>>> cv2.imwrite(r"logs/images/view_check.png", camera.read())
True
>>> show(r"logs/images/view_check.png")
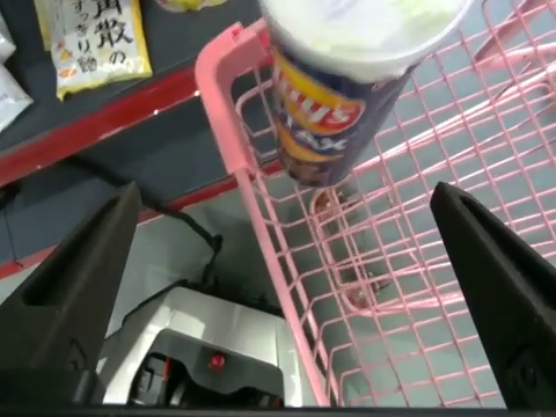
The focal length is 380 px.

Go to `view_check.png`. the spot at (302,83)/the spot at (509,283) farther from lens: the spot at (302,83)
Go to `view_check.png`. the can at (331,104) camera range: 15.0 cm
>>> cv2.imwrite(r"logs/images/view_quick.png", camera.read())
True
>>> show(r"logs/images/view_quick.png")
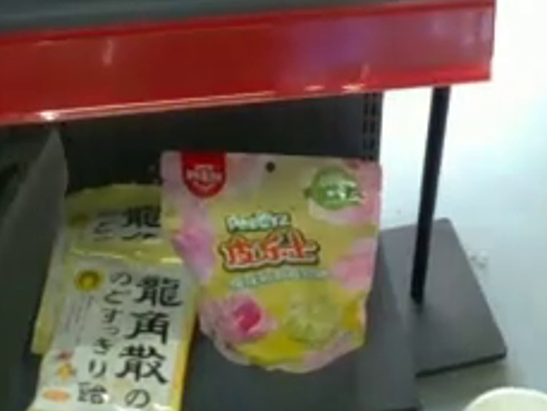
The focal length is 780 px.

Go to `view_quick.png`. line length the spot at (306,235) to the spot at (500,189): 108.5 cm
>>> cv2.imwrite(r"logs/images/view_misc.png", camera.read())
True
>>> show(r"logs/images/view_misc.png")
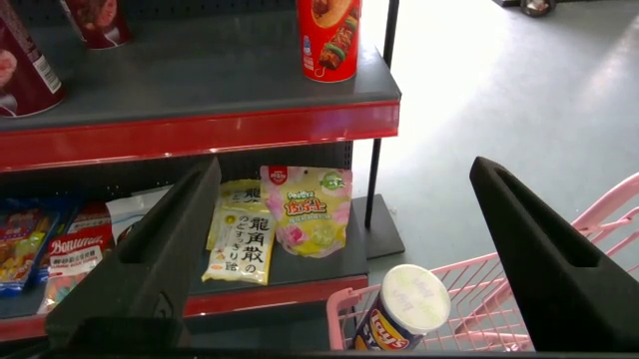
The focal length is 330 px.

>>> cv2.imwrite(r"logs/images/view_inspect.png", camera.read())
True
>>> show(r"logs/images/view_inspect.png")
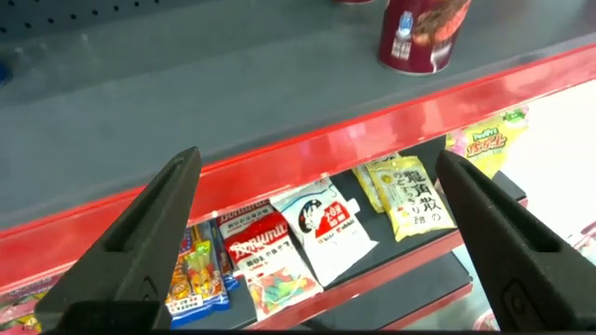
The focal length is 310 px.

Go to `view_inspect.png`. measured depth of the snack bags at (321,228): 59.3 cm
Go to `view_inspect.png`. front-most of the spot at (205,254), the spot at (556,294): the spot at (556,294)
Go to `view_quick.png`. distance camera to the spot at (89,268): 74.1 cm
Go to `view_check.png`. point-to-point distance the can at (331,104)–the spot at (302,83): 1.5 cm
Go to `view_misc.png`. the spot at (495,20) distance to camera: 284.7 cm
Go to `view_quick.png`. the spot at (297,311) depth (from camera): 64.9 cm
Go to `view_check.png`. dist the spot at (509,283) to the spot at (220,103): 17.5 cm
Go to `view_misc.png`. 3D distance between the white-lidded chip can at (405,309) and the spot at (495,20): 327.5 cm
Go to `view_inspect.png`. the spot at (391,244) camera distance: 61.2 cm
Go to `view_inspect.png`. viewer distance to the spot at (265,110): 25.1 cm
